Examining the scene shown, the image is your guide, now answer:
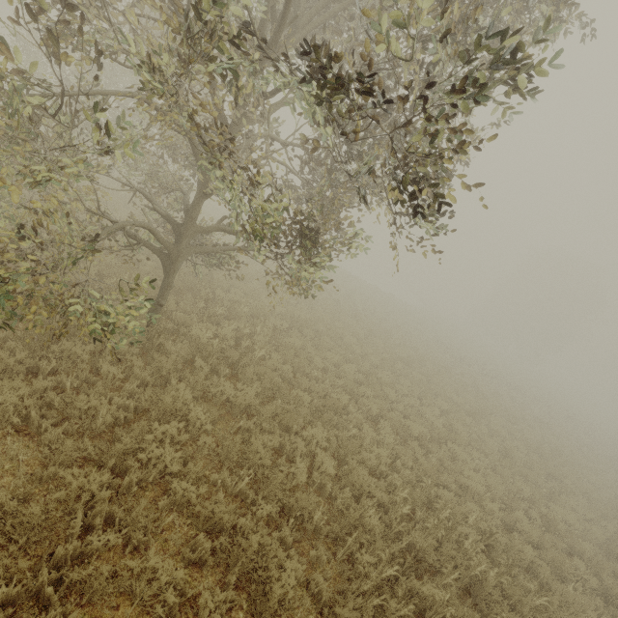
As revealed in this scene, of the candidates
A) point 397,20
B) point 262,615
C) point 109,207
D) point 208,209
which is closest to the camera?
point 397,20

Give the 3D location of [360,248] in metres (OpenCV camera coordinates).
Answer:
(0.85, -1.00, 5.11)

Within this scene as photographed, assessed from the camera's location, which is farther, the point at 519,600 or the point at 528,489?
the point at 528,489

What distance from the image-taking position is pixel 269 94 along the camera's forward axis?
17.3 ft

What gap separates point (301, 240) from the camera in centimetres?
563

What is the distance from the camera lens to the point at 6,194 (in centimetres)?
583

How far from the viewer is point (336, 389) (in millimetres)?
9680

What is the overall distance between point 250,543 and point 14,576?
242 cm

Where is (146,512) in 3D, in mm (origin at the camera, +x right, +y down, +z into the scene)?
(-2076, 2594, 3943)

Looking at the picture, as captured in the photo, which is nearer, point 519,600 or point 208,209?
point 519,600

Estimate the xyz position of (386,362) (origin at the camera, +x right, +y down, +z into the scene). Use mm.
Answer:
(3555, 2451, 14133)

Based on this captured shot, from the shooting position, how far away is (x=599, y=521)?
37.8 ft

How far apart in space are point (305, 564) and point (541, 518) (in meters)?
9.01

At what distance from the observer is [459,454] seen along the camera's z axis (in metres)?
9.92

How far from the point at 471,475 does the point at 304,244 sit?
854cm

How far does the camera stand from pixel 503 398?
2180cm

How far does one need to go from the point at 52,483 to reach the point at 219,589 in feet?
8.48

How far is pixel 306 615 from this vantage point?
422 centimetres

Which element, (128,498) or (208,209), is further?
(208,209)

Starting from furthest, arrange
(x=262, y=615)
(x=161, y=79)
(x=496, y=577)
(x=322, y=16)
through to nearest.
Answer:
(x=496, y=577), (x=322, y=16), (x=262, y=615), (x=161, y=79)
